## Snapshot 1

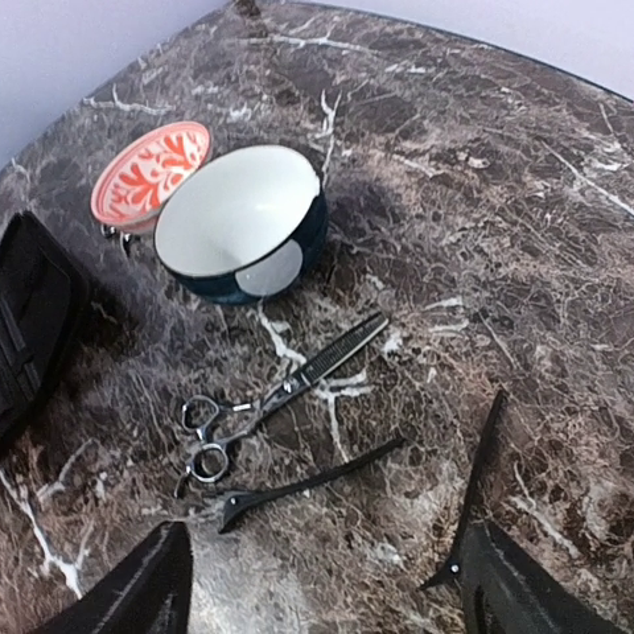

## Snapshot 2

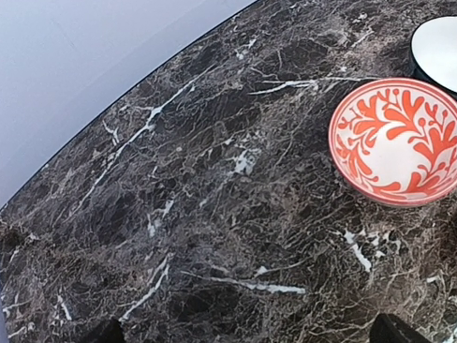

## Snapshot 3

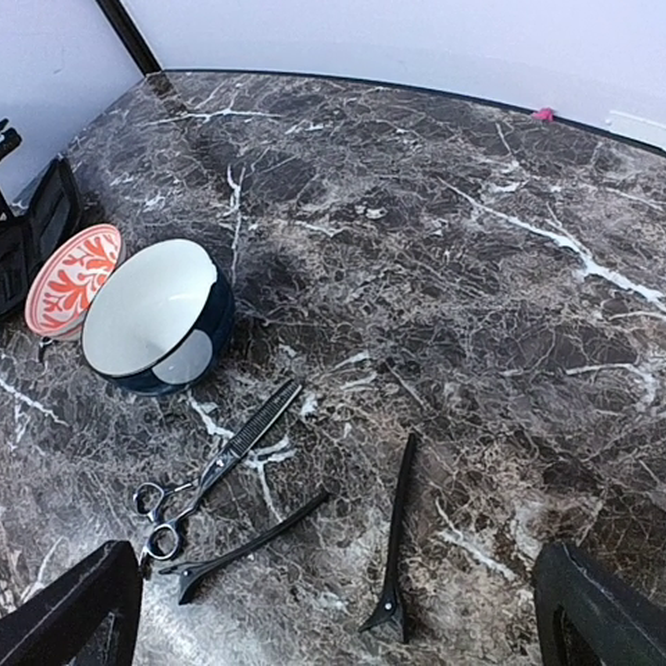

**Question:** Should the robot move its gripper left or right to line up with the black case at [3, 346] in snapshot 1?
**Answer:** Left.

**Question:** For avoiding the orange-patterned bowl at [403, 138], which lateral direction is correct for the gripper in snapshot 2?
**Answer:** Left.

